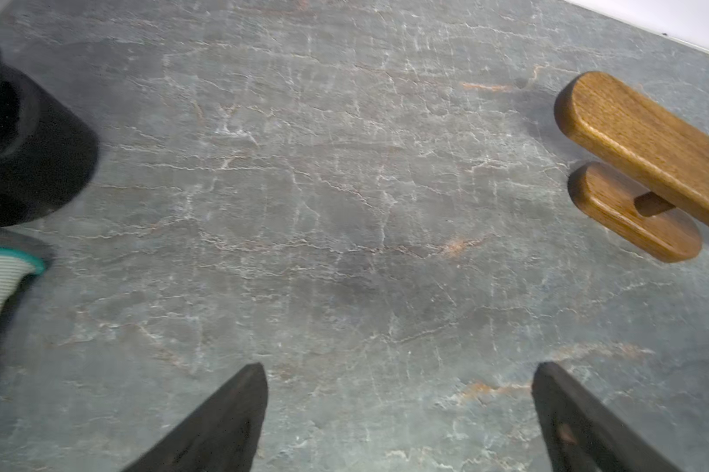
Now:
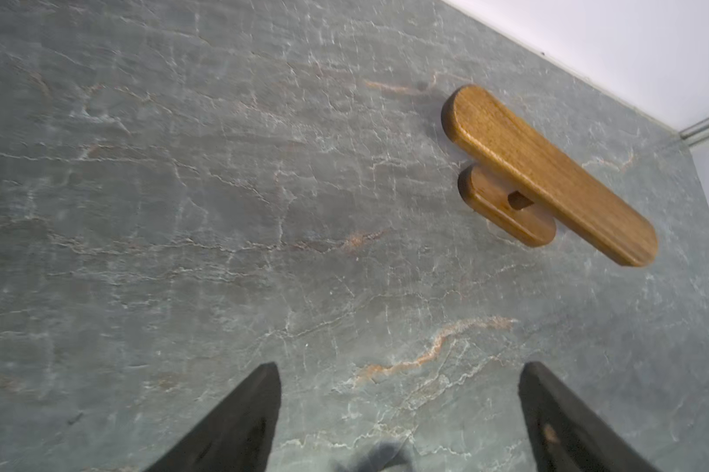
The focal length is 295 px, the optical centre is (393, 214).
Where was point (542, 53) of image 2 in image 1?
[666, 34]
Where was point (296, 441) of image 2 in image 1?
[401, 453]
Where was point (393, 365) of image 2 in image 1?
[501, 386]
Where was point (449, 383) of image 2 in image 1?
hidden
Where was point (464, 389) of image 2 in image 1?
hidden
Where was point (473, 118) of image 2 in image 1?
[597, 109]
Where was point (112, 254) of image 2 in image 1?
[244, 251]
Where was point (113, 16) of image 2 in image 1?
[246, 47]
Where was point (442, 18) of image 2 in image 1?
[540, 10]
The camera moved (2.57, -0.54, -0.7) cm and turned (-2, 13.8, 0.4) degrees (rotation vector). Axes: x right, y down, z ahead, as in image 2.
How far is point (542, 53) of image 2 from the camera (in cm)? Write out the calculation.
Match in image 1: (666, 34)
Lens distortion: small, but non-square pixels can throw off triangulation
Estimated depth ≈ 50.1 cm
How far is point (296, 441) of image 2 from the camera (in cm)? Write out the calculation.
Match in image 1: (401, 453)
Lens distortion: small, but non-square pixels can throw off triangulation
Estimated depth ≈ 20.0 cm
